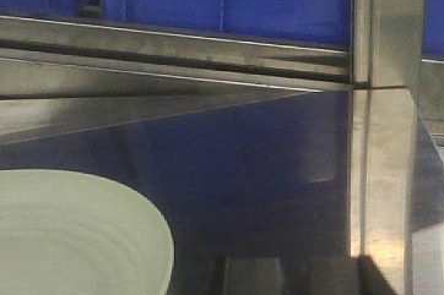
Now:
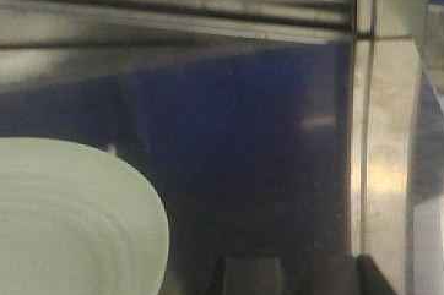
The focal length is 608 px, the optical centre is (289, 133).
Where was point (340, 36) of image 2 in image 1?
[338, 86]
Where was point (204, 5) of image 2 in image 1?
[209, 58]
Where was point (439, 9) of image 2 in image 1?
[432, 62]
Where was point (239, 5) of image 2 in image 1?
[243, 59]
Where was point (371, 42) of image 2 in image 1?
[367, 90]
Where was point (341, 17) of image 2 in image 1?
[339, 70]
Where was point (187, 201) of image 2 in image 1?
[190, 229]
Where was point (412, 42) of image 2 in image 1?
[407, 90]
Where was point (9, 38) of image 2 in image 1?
[22, 88]
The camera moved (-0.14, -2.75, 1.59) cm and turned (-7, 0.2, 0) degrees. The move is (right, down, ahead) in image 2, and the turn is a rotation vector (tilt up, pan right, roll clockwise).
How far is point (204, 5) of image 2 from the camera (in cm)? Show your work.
Match in image 1: (209, 58)
Lens distortion: small
With the camera's turn undone = (209, 58) rotated by (7, -0.2, 0) degrees = (205, -19)
Disparity in y = -19 − 5 = -24 px
Pixels from centre = -19 − 133 = -152 px
Depth = (focal length × move down − pixels from centre × move ahead) ÷ disparity = (608 × (-2.75) − (-152) × 1.59) ÷ (-24) = (-1672 − (-241.68)) ÷ (-24) = -1430.32 ÷ (-24) = 59.6 cm
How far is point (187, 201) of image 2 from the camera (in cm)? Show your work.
Match in image 1: (190, 229)
Lens distortion: small
With the camera's turn undone = (190, 229) rotated by (7, -0.2, 0) degrees = (189, 154)
Disparity in y = 154 − 201 = -47 px
Pixels from centre = 154 − 133 = 21 px
Depth = (focal length × move down − pixels from centre × move ahead) ÷ disparity = (608 × (-2.75) − 21 × 1.59) ÷ (-47) = (-1672 − 33.39) ÷ (-47) = -1705.39 ÷ (-47) = 36.3 cm
